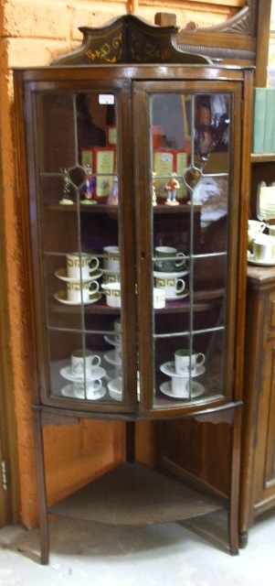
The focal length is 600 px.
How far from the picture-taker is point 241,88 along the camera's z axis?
1.58 m

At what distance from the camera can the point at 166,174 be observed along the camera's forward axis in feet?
5.28

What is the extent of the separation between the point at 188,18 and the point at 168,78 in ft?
1.99

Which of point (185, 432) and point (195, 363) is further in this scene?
point (185, 432)

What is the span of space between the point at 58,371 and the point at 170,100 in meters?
0.83

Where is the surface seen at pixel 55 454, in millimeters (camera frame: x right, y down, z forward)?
(-283, 555, 2082)

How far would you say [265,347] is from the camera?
6.03ft

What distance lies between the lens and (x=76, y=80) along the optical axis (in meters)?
1.48

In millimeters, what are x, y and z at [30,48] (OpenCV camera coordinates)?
(-299, -684, 1692)

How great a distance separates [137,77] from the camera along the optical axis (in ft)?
4.80

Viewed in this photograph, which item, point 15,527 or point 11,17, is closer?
point 11,17

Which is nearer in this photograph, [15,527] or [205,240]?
[205,240]

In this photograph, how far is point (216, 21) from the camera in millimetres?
2018

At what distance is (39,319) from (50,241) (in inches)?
8.8

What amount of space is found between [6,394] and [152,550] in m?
0.69

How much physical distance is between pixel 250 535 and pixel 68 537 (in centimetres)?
61

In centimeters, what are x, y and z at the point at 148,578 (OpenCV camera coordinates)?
(3, 87, 184)

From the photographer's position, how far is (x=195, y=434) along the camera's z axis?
211cm

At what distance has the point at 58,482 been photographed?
212cm

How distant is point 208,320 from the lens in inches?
68.9

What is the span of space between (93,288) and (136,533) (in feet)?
2.93
